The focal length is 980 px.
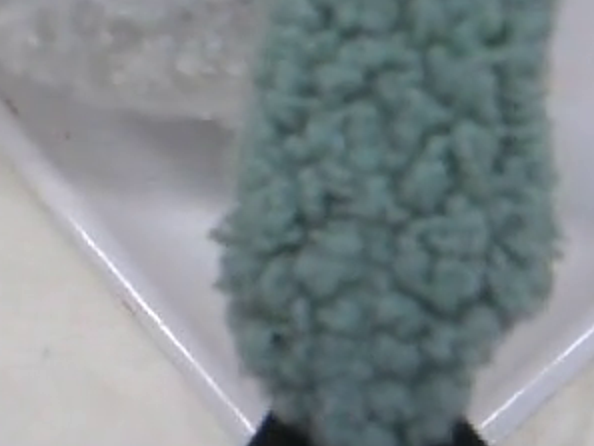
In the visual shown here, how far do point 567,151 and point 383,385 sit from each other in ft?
0.458

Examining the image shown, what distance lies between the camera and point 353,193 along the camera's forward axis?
0.091 metres

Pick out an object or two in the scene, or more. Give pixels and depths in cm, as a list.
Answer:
- green scarf [403, 129]: 9.1 cm

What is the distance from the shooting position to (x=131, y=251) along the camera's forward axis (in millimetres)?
223

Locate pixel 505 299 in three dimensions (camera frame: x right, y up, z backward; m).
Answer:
(0.019, -0.007, -0.091)

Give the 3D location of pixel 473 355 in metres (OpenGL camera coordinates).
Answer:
(0.017, -0.012, -0.093)

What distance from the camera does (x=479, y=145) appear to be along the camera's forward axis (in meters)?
0.090

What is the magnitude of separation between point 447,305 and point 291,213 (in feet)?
0.055

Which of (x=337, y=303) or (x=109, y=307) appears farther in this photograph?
(x=109, y=307)

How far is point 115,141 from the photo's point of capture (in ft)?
0.760

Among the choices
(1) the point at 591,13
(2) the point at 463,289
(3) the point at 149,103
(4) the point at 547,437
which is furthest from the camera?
(1) the point at 591,13

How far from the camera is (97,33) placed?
0.504 feet

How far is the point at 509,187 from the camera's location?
0.092 m

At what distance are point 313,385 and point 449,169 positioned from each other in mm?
24

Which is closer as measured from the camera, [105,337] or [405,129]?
[405,129]

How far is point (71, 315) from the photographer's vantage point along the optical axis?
0.224 metres

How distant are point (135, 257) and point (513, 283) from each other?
0.142m

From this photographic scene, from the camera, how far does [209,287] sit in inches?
8.65
